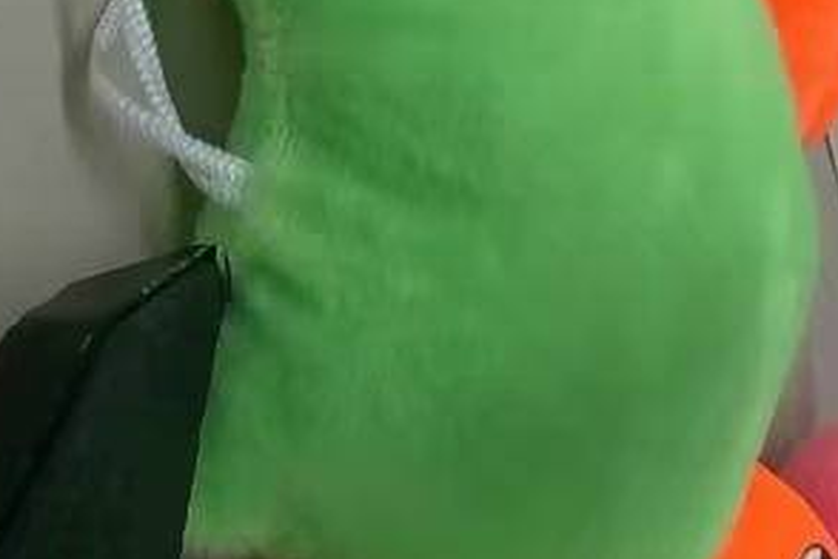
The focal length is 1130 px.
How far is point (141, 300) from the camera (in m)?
0.081
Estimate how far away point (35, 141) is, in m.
0.109
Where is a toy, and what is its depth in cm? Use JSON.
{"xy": [508, 181], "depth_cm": 10.5}
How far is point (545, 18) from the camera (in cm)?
10.7
